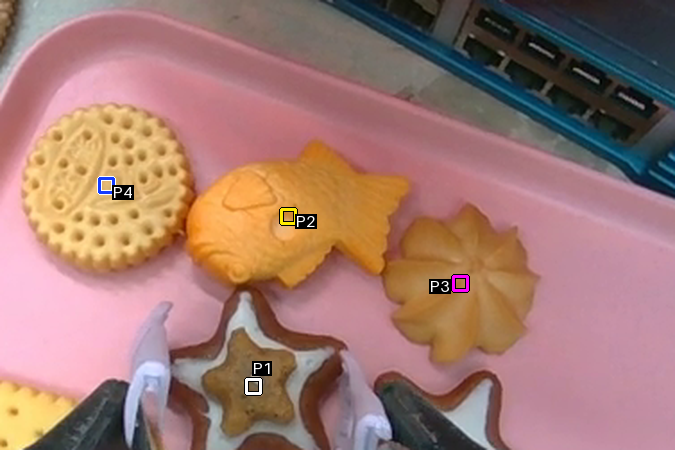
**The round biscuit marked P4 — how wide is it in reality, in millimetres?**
47 mm

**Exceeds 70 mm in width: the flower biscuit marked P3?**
no

